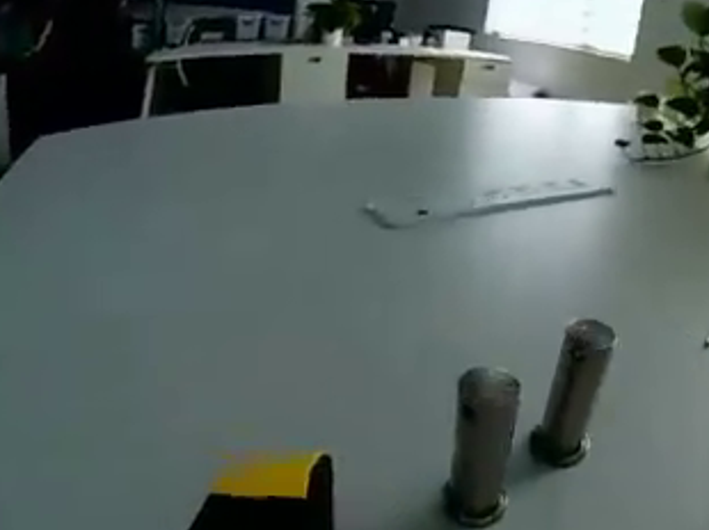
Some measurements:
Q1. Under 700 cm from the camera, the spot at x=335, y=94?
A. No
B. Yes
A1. B

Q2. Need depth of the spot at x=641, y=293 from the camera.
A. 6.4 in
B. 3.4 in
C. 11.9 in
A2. C

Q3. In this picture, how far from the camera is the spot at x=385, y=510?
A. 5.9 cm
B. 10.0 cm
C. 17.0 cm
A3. C

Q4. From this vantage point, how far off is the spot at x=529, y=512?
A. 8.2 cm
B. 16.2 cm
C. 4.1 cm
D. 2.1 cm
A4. B

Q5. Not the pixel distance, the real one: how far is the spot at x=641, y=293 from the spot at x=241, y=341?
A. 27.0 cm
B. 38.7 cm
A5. A

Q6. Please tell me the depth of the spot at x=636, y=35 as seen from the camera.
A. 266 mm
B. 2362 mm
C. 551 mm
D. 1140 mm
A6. B

